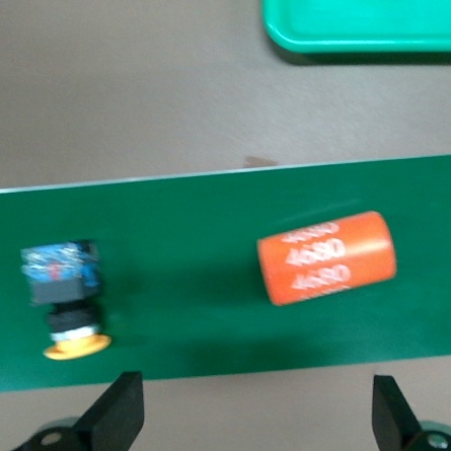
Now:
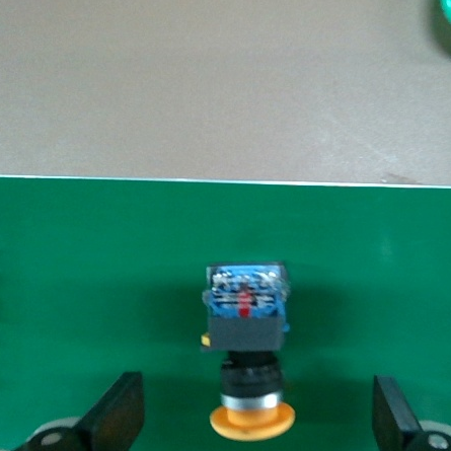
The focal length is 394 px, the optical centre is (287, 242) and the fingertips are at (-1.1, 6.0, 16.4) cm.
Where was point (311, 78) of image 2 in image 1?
[181, 88]
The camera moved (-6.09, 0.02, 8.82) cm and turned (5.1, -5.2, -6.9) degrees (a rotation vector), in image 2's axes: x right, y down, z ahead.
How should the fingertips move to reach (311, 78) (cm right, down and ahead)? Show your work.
Match in image 1: (181, 88)
Lens distortion: small
Corrected for the turn = (181, 88) rotated by (-5.1, 5.2, 6.9) degrees = (237, 121)
Disparity in x = 237 - 311 = -74 px
Pixels from centre = 237 - 287 = -50 px
Depth = (focal length * move right - pixels from centre * move ahead) / disparity = (394 * (-6.09) - (-50) * 8.82) / (-74) = (-2399.46 - (-441)) / (-74) = -1958.46 / (-74) = 26.5 cm
Right of the camera = (x - centre x) * depth / focal length = (311 - 287) * 26.5 / 394 = 1.6 cm
Down from the camera = (y - centre y) * depth / focal length = (78 - 242) * 26.5 / 394 = -11.0 cm
Offset = (right, down, depth) - fingertips = (1.6, -11.0, 26.5) - (-1.1, 6.0, 16.4) = (2.7, -17.0, 10.1) cm
Between the fingers? no
